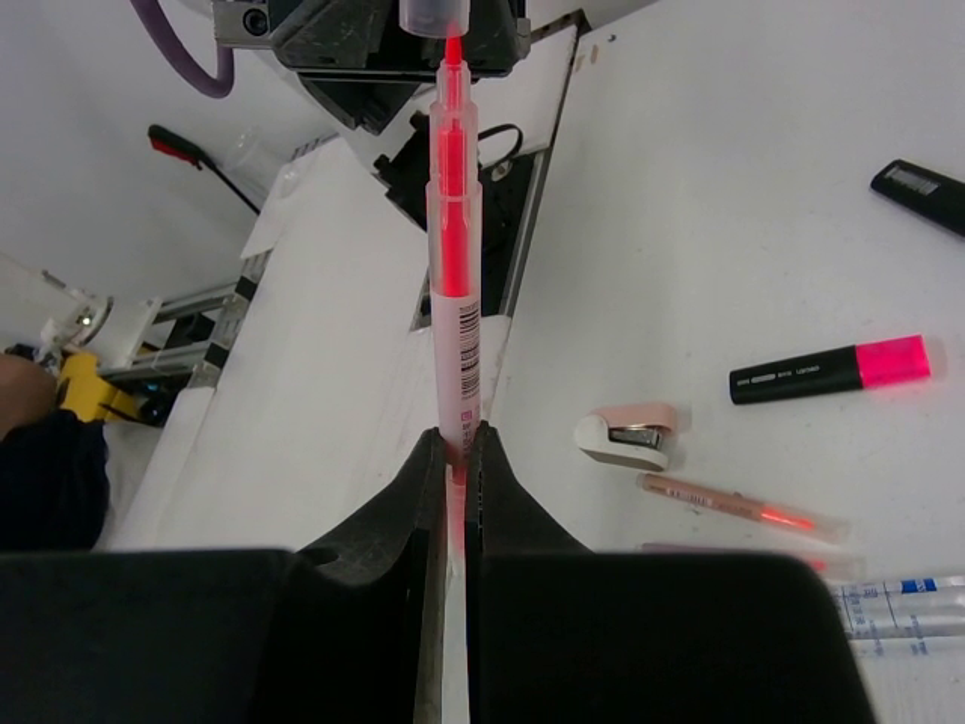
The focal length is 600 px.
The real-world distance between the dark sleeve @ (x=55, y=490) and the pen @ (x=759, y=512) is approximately 118.9 cm.
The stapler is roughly 3.9 cm across.
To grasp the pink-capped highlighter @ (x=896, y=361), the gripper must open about 2.3 cm.
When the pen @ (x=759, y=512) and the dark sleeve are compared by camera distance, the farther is the dark sleeve.
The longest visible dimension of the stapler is 6.0 cm.
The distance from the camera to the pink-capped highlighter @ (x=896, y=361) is 32.6 cm.
